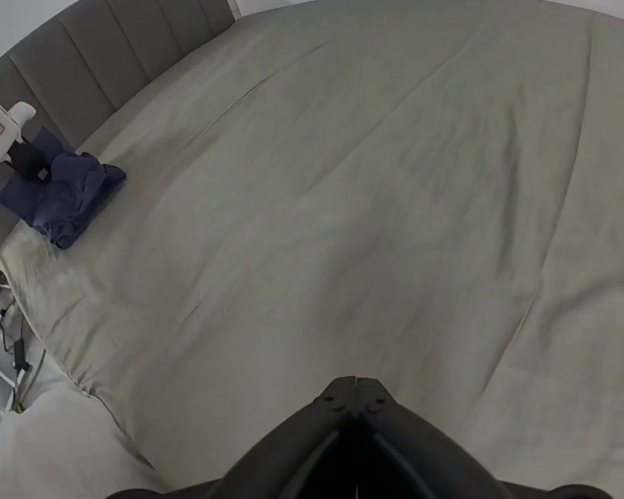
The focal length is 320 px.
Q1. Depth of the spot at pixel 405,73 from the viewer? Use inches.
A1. 16.4 in

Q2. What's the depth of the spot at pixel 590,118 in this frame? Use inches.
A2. 10.7 in

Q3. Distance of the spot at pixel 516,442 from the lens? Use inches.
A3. 5.9 in

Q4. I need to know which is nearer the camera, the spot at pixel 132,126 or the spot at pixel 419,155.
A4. the spot at pixel 419,155

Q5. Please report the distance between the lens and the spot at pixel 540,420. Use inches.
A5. 5.9 in

